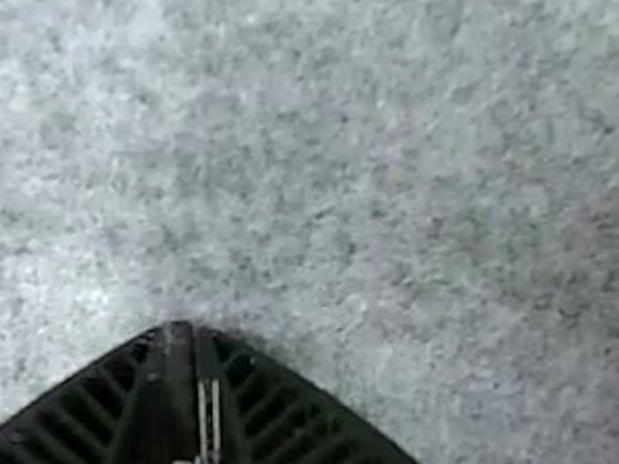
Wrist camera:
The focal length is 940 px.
Q1. Give me the range from the camera to pixel x=372, y=300. In cm, please.
A1. 12.1 cm

Q2. Pixel x=426, y=31 is how far from the camera? In cm, please.
A2. 11.0 cm

Q3. How far is pixel x=426, y=31 to pixel x=417, y=184? In cm, please.
A3. 1.9 cm

Q4. How far apart are pixel x=372, y=300 and pixel x=407, y=279 in real space, point to point? In cm, please.
A4. 0.5 cm

Q5. What's the depth to pixel x=407, y=279? In cm, please.
A5. 12.1 cm

